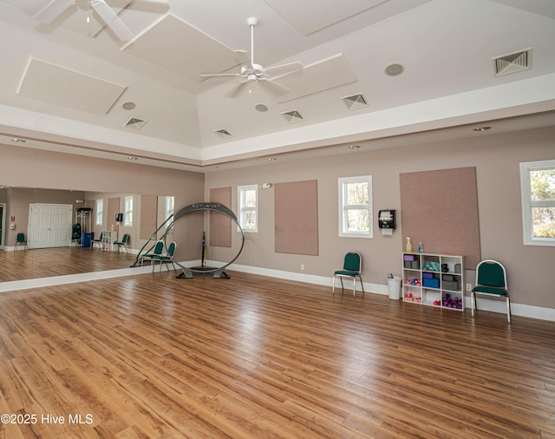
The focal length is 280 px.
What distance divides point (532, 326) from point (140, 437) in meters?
5.14

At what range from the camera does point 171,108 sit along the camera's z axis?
5938 mm

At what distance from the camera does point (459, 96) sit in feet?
14.2

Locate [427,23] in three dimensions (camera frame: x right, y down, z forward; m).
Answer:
(1.84, -2.41, 3.48)

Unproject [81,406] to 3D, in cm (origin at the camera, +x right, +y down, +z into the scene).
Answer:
(-159, 151, 229)

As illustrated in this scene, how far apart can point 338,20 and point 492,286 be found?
4634 mm

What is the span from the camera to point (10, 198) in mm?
5812

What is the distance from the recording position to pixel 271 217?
762 centimetres

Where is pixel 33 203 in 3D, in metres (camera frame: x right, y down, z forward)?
(-5.23, -0.34, 6.07)

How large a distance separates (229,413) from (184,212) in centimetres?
662

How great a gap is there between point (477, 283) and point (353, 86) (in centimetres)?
388

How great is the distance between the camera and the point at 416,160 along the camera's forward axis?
18.2ft

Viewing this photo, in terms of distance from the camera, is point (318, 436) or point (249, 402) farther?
point (249, 402)

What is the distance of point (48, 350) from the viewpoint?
10.7 ft

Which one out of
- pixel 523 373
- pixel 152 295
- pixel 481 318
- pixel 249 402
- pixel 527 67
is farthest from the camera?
pixel 152 295

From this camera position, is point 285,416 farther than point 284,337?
No

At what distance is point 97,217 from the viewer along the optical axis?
22.9 feet

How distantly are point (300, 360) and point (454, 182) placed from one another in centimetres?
425

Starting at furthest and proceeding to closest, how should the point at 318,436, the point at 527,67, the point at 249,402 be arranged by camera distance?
the point at 527,67 > the point at 249,402 > the point at 318,436

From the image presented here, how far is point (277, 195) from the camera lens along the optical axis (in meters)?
7.52

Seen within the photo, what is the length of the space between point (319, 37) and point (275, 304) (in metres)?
4.26

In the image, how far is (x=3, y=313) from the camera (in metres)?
4.48
